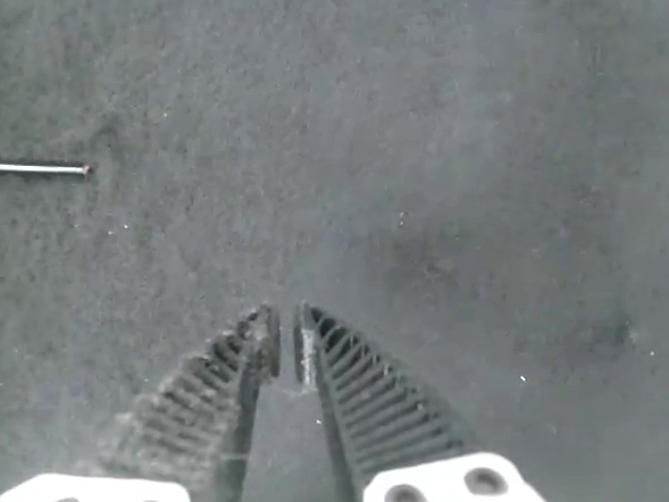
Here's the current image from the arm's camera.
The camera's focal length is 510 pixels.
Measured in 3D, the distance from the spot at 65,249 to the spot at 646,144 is 21 cm.
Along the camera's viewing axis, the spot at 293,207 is 18 cm out.
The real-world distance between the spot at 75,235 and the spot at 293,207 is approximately 7 cm.
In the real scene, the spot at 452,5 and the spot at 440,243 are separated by 8 cm, point to point.
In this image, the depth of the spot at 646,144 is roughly 20 cm.
